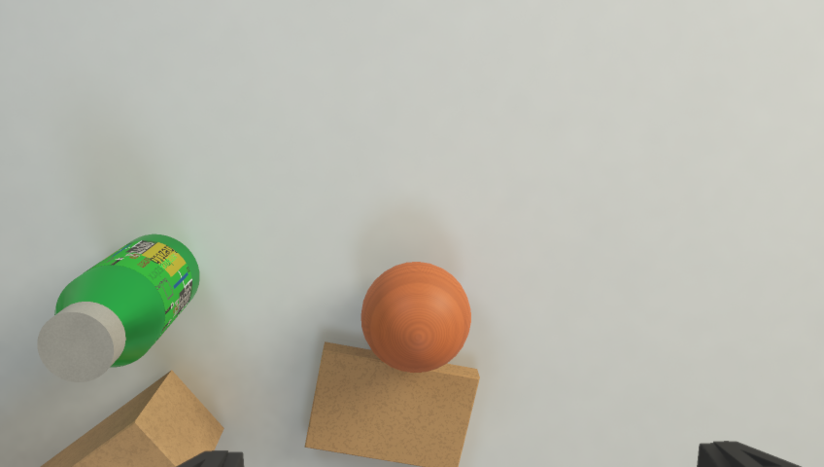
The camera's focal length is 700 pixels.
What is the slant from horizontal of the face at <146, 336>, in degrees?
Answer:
65
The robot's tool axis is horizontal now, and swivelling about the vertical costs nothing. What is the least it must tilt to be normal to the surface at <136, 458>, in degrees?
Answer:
90
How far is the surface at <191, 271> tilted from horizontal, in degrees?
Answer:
90
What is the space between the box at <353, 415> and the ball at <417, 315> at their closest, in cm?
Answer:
0.9
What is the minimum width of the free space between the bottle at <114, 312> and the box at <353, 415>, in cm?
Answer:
7.5
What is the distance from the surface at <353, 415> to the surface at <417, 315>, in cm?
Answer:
9.1
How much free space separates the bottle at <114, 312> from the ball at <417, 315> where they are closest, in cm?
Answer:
8.9
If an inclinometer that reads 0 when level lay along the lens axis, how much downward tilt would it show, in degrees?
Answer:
77
